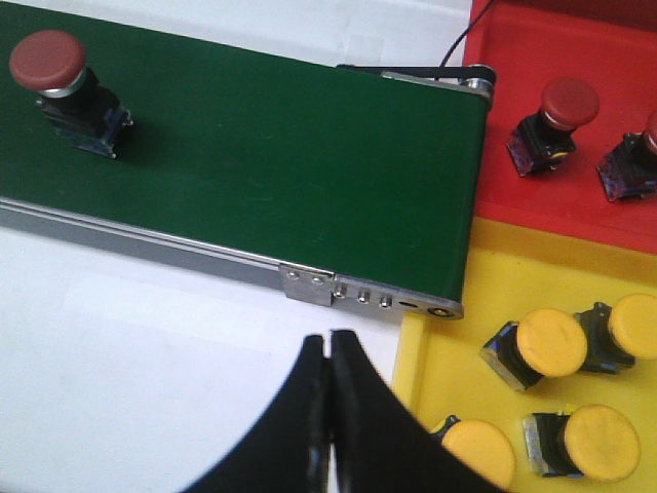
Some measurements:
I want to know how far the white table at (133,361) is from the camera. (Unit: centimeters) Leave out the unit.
35.0
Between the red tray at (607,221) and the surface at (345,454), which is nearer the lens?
surface at (345,454)
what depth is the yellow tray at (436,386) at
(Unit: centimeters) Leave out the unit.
34.3
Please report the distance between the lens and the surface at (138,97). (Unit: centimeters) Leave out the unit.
34.6
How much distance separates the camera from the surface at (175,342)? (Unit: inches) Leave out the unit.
14.0
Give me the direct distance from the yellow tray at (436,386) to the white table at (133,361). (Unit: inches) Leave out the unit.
8.2
